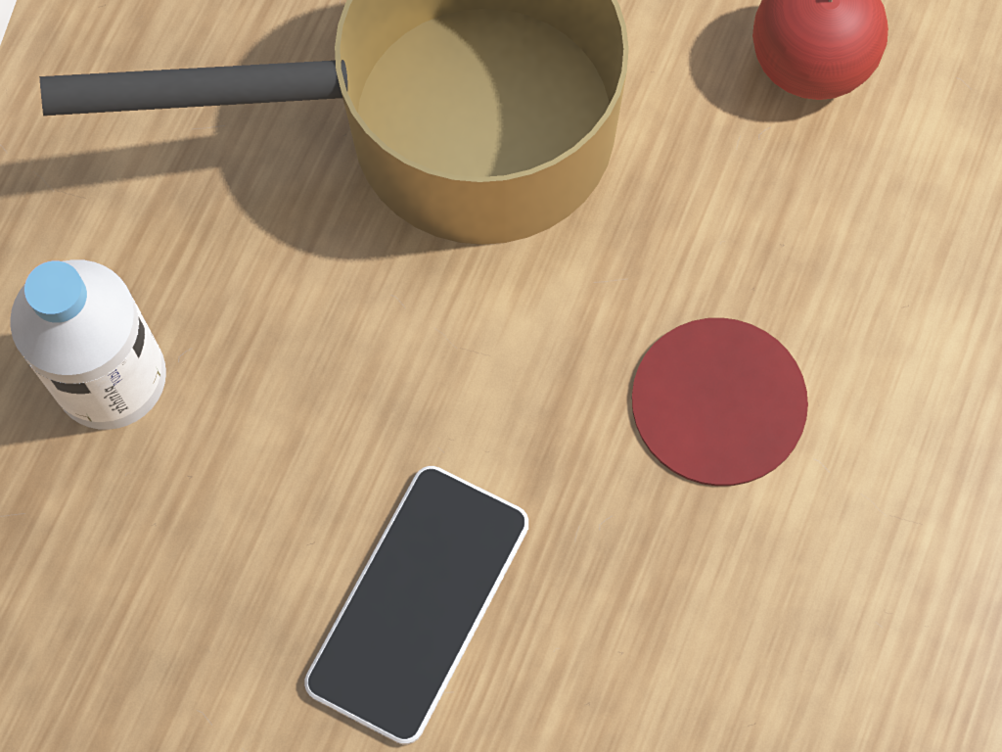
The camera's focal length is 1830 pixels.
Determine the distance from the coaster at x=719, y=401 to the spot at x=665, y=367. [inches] 1.5 inches.
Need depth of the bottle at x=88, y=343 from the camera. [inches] 38.5 inches.
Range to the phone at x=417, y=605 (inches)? 40.8 inches.
